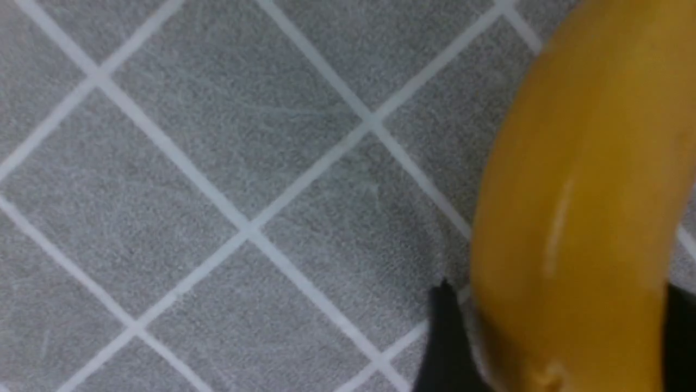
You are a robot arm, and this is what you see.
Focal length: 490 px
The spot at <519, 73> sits 4.6 inches from the camera.
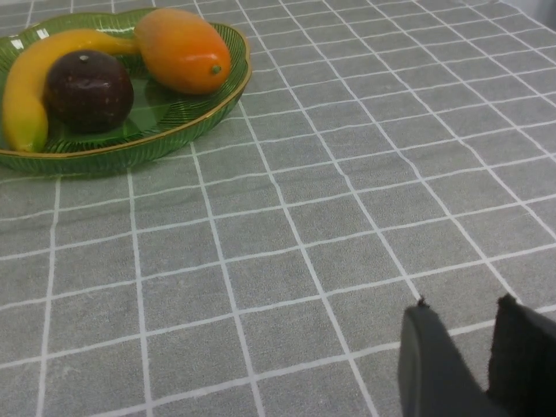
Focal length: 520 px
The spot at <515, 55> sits 19.6 inches from the camera.
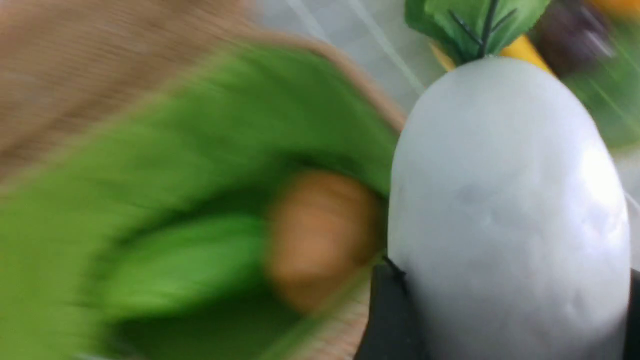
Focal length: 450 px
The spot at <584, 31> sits 15.7 inches from the camera.
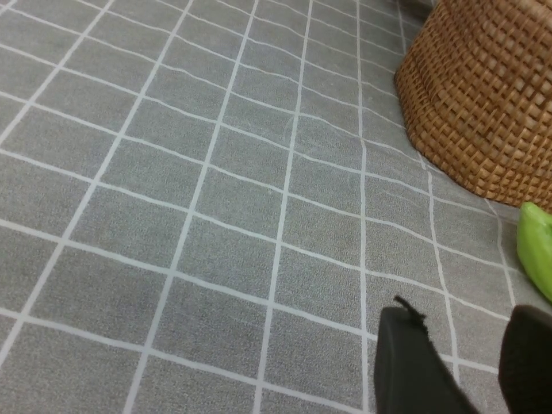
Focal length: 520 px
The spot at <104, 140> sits 10.4 inches from the camera.
